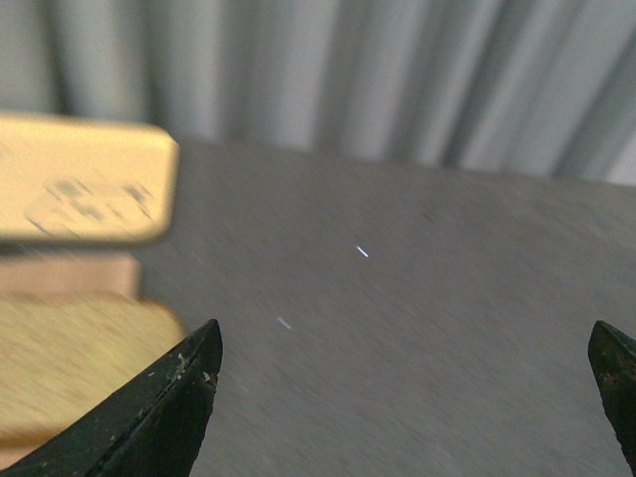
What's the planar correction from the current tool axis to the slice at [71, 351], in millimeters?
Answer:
Left by 205 mm and down by 153 mm.
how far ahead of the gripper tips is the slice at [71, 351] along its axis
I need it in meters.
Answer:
0.144 m.
